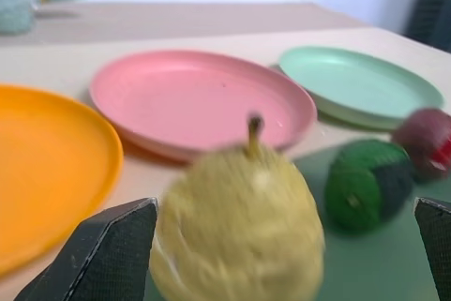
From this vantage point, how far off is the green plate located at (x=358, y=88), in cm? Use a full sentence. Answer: Looking through the camera, the green plate located at (x=358, y=88) is about 45.7 centimetres away.
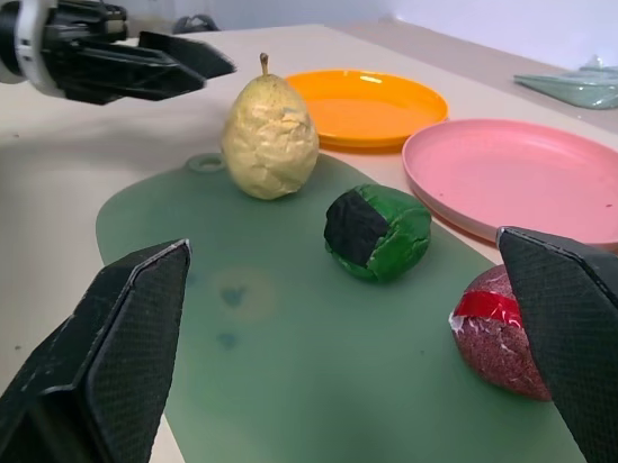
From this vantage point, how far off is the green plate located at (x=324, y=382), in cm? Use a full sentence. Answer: Looking through the camera, the green plate located at (x=324, y=382) is about 21.0 centimetres away.
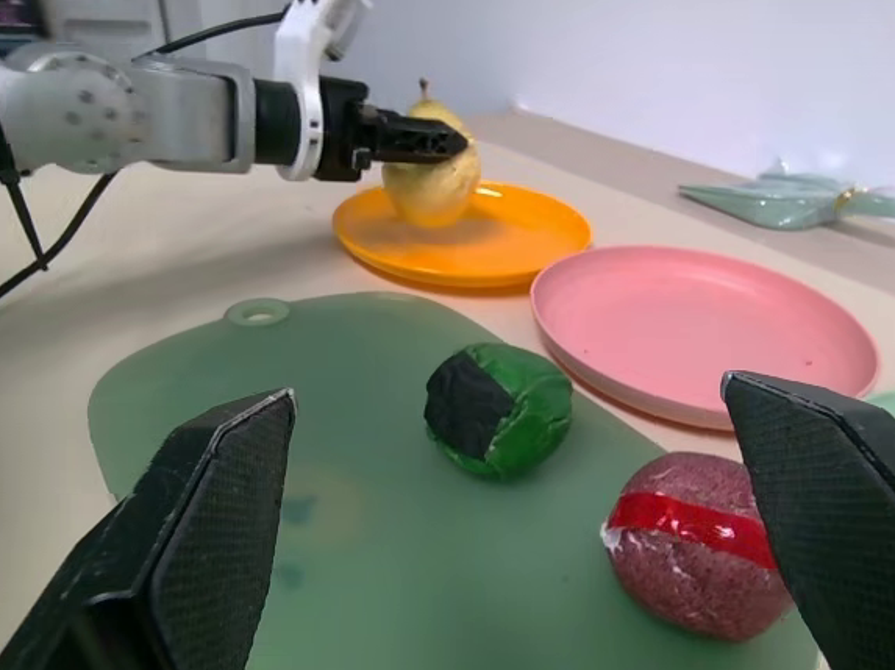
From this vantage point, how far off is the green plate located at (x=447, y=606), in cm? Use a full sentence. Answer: Looking through the camera, the green plate located at (x=447, y=606) is about 21.1 centimetres away.
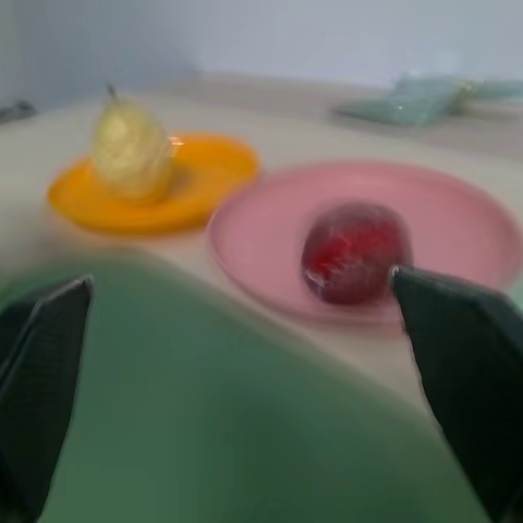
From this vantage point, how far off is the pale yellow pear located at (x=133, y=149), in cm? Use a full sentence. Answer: Looking through the camera, the pale yellow pear located at (x=133, y=149) is about 34.5 centimetres away.
